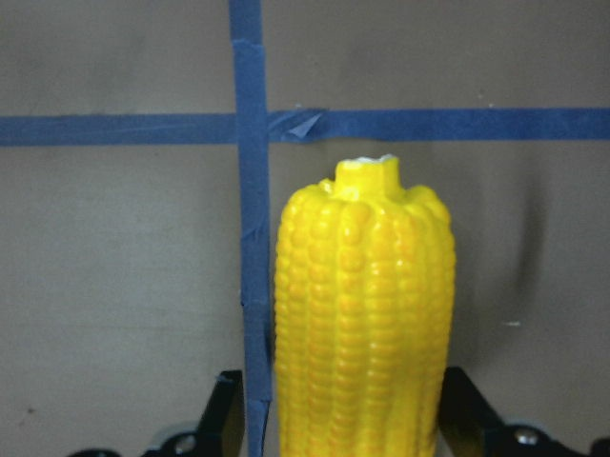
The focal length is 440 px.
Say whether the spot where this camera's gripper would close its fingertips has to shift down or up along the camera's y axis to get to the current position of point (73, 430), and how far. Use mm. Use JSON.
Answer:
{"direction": "down", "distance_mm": 23}

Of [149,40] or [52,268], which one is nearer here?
[149,40]

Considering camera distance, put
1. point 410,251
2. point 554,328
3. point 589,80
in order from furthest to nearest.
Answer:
point 554,328 > point 589,80 > point 410,251

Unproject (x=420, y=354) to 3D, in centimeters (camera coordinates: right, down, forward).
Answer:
(3.0, 3.3, 11.7)

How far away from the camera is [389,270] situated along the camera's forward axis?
4.32 inches

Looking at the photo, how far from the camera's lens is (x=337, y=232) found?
0.361 feet

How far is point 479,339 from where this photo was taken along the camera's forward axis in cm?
15.9

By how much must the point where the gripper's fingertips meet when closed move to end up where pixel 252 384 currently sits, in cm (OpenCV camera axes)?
(-3.3, 0.1, 0.7)

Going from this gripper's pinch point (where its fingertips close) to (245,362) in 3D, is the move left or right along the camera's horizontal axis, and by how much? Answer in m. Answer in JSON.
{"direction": "left", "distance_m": 0.035}

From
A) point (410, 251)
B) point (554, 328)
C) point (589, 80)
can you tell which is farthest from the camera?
point (554, 328)

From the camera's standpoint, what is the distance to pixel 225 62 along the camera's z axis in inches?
5.54

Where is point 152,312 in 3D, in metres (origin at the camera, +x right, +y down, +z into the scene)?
(-0.057, 0.031, 0.163)

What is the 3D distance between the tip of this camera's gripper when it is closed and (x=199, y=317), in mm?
57

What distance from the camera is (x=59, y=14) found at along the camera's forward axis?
140 millimetres

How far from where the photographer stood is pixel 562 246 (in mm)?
149

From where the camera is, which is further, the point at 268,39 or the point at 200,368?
the point at 200,368

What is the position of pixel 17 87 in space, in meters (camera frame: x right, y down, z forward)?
(-0.096, -0.048, 0.146)

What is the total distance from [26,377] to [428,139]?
0.176m

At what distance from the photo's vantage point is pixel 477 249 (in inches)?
5.95

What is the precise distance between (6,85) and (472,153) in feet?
0.509

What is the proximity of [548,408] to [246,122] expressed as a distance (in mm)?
151

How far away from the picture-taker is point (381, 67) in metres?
0.139

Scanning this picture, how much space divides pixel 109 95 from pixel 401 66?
3.74 inches

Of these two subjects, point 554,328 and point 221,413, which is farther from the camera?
point 554,328

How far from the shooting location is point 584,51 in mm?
134

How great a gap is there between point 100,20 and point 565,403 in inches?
8.23

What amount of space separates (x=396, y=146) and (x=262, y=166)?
1.76 inches
